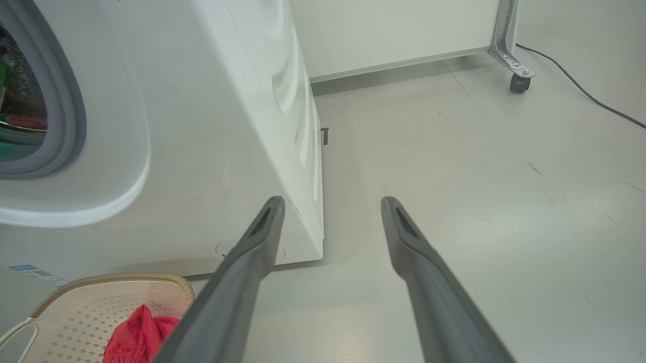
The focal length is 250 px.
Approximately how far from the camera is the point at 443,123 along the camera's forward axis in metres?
0.61

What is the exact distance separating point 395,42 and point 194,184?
66.8cm

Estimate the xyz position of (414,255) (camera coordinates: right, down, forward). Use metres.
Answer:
(0.029, 0.023, 0.075)

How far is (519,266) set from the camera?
361 mm

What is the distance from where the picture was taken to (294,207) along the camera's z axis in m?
0.30

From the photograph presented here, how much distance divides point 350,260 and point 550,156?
0.46m

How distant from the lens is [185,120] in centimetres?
20.5

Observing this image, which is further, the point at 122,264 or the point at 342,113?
the point at 342,113

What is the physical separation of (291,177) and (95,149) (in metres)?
0.20

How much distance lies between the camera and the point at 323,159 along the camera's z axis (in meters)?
0.60

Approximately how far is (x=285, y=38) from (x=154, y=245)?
0.37 metres

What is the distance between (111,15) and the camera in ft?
0.48

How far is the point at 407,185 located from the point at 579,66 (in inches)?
26.53

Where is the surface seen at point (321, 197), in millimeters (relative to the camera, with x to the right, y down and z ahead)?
(3, 33, 483)

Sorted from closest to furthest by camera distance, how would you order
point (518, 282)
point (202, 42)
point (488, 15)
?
point (202, 42), point (518, 282), point (488, 15)

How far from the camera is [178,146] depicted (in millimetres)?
224

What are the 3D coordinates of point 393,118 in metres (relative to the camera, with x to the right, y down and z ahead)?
(0.200, -0.168, 0.669)

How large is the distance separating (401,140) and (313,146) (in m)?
0.23

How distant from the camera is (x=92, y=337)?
0.37m

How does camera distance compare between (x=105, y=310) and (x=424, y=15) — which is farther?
(x=424, y=15)

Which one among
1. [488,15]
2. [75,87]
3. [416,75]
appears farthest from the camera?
[416,75]

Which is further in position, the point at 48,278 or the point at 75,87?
the point at 48,278

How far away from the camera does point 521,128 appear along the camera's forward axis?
1.808 feet
